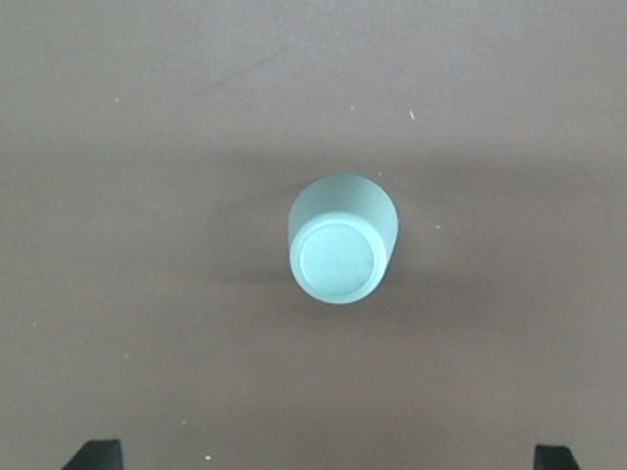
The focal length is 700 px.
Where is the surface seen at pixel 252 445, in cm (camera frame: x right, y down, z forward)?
(-4.5, 15.8, 53.4)

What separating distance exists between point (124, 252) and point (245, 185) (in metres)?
0.099

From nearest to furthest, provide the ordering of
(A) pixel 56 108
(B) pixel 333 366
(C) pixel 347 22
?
(C) pixel 347 22
(A) pixel 56 108
(B) pixel 333 366

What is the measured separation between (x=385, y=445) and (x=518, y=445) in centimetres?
10.0

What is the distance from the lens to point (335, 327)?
19.86 inches

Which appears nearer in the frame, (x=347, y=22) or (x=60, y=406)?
(x=347, y=22)

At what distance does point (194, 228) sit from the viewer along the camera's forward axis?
0.494 m

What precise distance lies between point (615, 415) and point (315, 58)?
1.118ft

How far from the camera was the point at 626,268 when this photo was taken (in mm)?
475

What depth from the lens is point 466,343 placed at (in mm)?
499

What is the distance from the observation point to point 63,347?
0.525 m

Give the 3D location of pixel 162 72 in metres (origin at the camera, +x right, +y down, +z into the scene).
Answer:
(-0.099, -0.108, 0.469)

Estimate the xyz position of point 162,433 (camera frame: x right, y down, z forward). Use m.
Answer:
(-0.111, 0.148, 0.537)

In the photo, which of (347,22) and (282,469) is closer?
(347,22)

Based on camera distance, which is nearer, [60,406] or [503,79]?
[503,79]

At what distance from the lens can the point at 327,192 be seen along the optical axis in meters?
0.441

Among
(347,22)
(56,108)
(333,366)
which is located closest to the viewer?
(347,22)

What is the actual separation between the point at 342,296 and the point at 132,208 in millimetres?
173

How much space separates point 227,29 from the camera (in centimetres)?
45.8

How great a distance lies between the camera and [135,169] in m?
0.487

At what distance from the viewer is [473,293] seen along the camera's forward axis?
48.9 cm

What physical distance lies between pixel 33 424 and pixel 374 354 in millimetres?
261

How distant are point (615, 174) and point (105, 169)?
0.350 m
